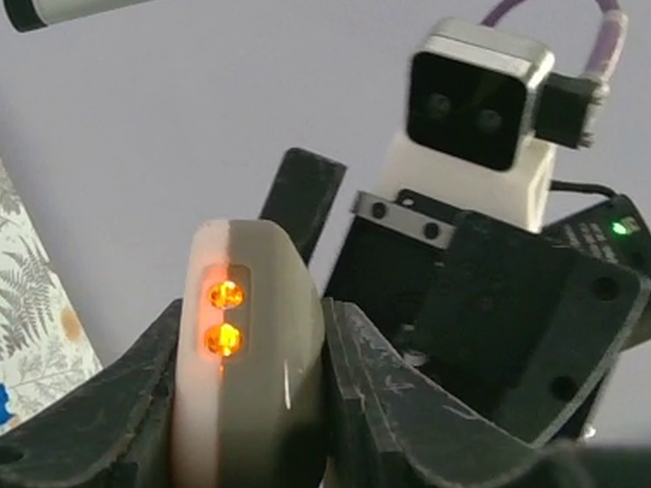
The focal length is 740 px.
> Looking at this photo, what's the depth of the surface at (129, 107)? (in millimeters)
Somewhere near 785 mm.
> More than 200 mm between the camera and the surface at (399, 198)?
yes
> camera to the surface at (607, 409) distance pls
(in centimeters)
Somewhere near 92.9 cm.
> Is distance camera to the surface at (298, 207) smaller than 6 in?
no
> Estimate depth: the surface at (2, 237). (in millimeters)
Close to 734 mm.
